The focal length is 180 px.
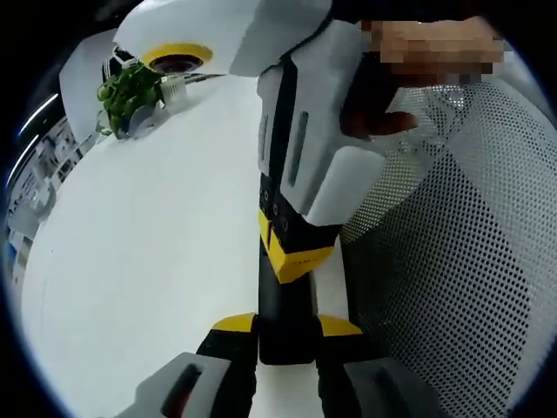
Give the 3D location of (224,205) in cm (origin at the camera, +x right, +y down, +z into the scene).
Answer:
(-6.9, -1.9, 19.3)

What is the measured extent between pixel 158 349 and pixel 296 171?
17.4 cm

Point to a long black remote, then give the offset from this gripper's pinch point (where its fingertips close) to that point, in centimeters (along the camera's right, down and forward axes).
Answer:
(284, 324), offset (0.0, 1.0, -2.5)

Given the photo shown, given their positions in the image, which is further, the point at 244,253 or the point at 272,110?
the point at 244,253

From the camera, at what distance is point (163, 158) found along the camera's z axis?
0.869 ft

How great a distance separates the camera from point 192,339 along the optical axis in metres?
0.111

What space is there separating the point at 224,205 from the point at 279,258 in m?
0.128

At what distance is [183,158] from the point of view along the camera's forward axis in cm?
25.9

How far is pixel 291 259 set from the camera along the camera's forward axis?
0.086m

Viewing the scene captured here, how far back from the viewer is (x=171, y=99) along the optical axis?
1.328 feet

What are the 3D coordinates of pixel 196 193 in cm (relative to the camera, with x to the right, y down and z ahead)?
(-11.4, -3.7, 20.6)

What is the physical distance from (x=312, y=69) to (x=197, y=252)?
16.8 centimetres

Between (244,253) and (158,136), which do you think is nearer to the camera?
(244,253)

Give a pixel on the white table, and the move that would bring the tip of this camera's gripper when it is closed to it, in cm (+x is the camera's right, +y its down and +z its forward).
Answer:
[149,244], offset (-15.3, -2.7, 3.8)

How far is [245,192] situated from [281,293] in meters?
0.132

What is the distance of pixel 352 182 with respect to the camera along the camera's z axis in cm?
5.2

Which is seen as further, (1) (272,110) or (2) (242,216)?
(2) (242,216)

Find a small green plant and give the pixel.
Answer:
[130, 91]

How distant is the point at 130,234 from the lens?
0.169 meters

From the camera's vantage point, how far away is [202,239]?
168 millimetres
